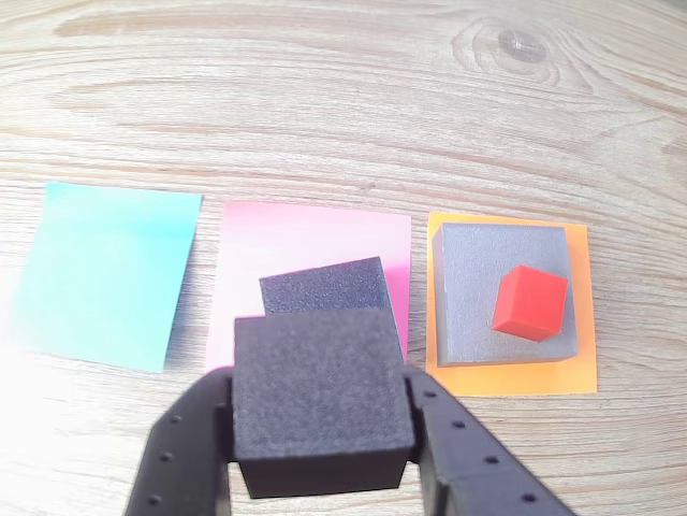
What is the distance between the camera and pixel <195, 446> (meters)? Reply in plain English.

Maybe 0.090 m.

